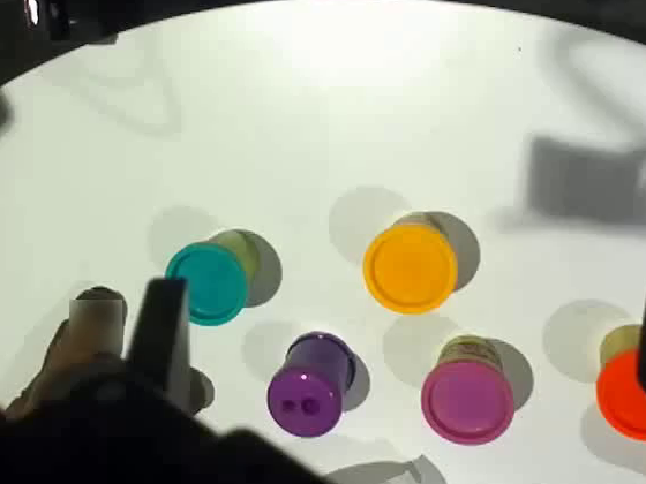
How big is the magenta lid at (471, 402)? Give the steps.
True size ≈ 5.0 cm
Edge pixels: (421, 402), (513, 402)
Apparent size = 513 - 421 = 92 px
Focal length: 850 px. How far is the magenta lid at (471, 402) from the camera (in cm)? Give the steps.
Depth = focal length * true size / apparent size = 850 * 5.0 / 92 = 46.2 cm
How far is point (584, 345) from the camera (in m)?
0.502
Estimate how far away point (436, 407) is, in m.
0.480
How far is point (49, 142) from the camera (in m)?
0.569
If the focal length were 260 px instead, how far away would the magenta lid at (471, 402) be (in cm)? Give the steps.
Depth = focal length * true size / apparent size = 260 * 5.0 / 92 = 14.1 cm
